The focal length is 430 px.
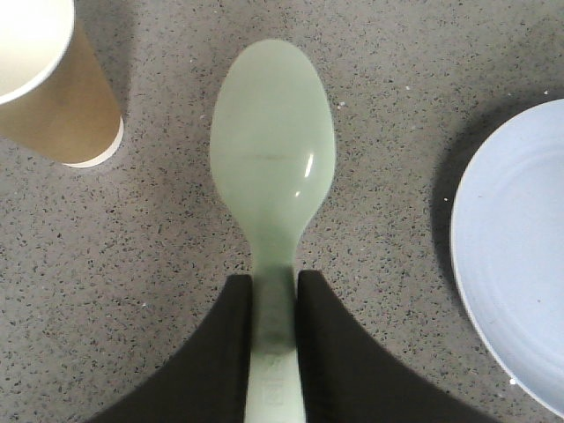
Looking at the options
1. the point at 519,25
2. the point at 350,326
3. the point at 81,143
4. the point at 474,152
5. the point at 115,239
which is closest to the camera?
the point at 350,326

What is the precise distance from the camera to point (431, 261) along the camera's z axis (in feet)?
1.015

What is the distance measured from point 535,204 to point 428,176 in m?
0.076

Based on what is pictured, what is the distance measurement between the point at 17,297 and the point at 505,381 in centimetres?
32.9

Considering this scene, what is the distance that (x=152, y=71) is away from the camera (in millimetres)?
338

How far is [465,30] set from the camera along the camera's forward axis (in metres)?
0.358

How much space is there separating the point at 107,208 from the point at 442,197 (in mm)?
243

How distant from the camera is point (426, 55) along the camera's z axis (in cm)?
35.2

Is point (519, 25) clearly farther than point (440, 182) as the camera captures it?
Yes

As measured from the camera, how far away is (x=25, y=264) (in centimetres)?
29.7

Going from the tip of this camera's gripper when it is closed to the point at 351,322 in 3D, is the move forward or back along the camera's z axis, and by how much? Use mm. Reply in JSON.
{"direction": "back", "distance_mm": 31}

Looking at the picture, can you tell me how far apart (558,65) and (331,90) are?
0.187 metres

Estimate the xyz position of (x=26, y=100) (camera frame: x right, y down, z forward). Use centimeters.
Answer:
(-11.2, -4.3, 20.1)

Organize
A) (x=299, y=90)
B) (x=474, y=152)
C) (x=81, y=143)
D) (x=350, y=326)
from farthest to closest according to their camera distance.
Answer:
1. (x=474, y=152)
2. (x=81, y=143)
3. (x=299, y=90)
4. (x=350, y=326)

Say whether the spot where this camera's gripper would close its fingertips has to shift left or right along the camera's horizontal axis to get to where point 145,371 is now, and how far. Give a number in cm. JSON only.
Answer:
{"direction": "left", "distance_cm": 8.1}

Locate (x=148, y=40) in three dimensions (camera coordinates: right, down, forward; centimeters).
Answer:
(-9.7, -12.0, 34.5)

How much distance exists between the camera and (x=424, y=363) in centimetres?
29.2

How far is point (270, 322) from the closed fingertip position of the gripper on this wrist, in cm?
1.4

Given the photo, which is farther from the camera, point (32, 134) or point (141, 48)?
point (141, 48)

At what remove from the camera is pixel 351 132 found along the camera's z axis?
0.332 metres

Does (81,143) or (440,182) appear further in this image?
(440,182)

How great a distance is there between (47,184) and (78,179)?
22 millimetres

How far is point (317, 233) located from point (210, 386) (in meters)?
0.247

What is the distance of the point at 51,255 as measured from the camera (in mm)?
299

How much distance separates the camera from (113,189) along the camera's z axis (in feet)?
1.025

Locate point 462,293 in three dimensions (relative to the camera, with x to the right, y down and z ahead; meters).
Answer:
(0.122, 0.064, 0.280)

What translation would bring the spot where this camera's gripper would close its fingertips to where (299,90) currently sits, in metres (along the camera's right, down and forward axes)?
(0.008, -0.060, 0.008)
